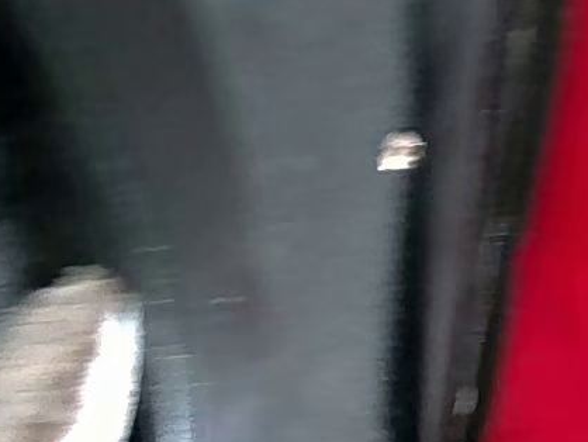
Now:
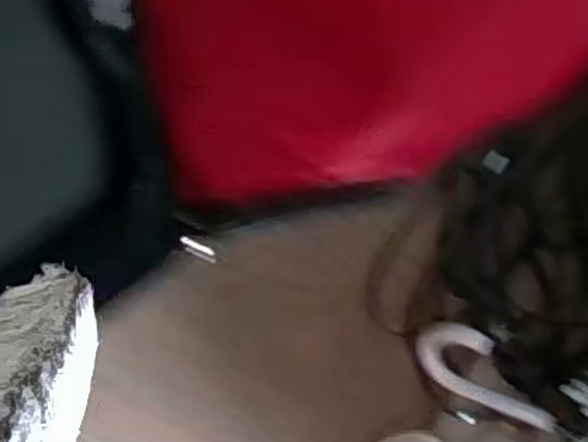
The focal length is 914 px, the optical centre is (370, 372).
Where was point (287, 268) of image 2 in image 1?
out of view
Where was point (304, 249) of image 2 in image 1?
out of view
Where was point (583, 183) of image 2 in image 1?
out of view
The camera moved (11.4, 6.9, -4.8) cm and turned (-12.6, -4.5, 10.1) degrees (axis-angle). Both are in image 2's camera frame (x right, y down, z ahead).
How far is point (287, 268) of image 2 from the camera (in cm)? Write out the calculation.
Match in image 1: out of view, so can't triangulate
Depth by eye ≈ 58.0 cm
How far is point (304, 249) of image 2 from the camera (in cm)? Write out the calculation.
Match in image 1: out of view, so can't triangulate
Depth by eye ≈ 58.7 cm
